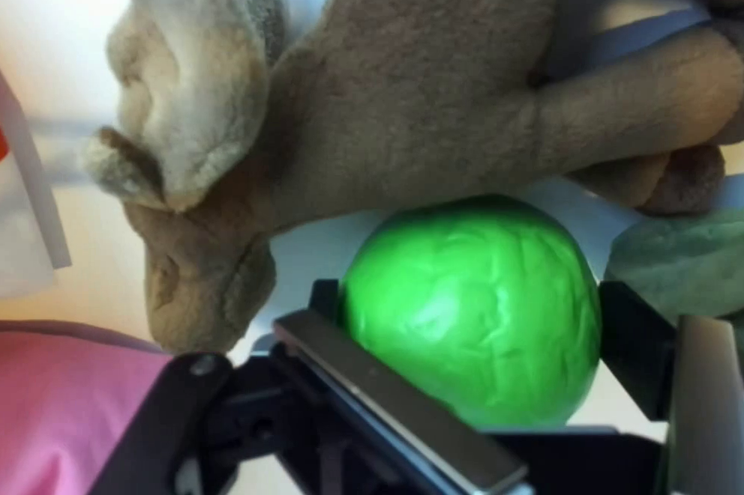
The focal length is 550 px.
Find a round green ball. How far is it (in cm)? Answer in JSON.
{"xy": [472, 308], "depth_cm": 12.4}
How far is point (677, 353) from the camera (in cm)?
11.3
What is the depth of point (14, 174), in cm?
19.3
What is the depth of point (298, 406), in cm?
11.0
